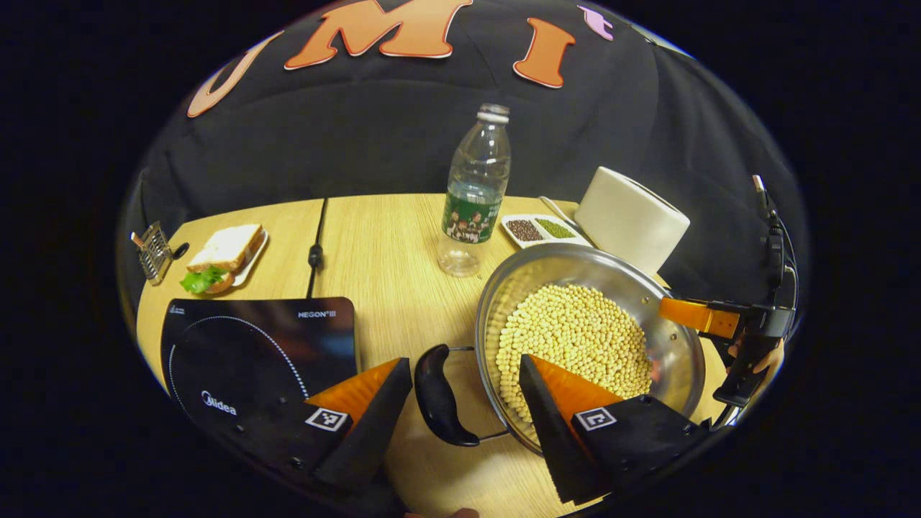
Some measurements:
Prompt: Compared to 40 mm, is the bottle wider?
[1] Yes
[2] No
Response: [1]

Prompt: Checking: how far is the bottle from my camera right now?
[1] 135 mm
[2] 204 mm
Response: [2]

